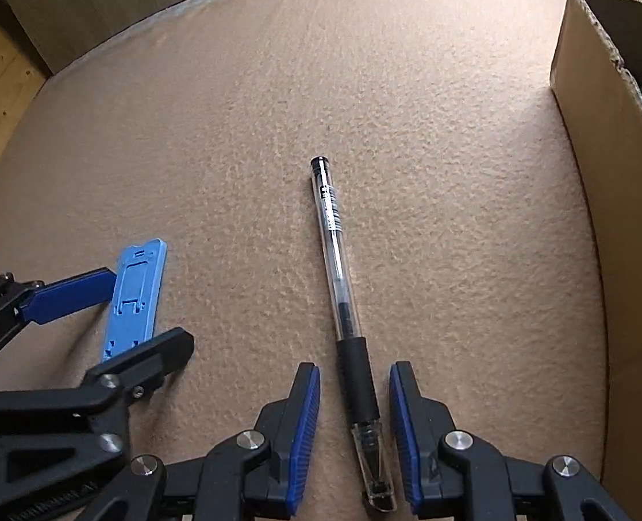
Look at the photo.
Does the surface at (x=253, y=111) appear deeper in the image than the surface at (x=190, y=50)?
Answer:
no
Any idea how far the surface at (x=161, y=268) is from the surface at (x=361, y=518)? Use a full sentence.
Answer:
Going straight from the surface at (x=161, y=268) to the surface at (x=361, y=518) covers 155 mm.
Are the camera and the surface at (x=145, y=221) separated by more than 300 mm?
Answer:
no
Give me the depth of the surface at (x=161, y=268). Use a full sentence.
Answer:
The surface at (x=161, y=268) is at a depth of 179 mm.
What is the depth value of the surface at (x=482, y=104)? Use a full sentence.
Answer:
The distance from the camera to the surface at (x=482, y=104) is 159 mm.
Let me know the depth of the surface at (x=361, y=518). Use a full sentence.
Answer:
Measured from the camera, the surface at (x=361, y=518) is 112 mm away.
